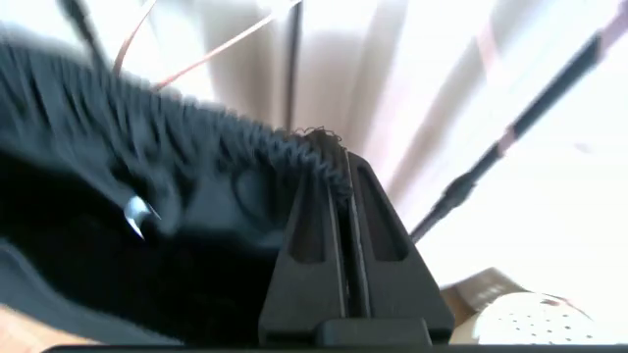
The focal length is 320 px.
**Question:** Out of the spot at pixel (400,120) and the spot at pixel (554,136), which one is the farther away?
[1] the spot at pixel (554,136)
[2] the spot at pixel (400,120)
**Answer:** [2] the spot at pixel (400,120)

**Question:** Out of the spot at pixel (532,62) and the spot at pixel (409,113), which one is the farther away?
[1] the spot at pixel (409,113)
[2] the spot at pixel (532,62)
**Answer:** [1] the spot at pixel (409,113)

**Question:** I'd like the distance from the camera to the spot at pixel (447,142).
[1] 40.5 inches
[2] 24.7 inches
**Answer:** [2] 24.7 inches

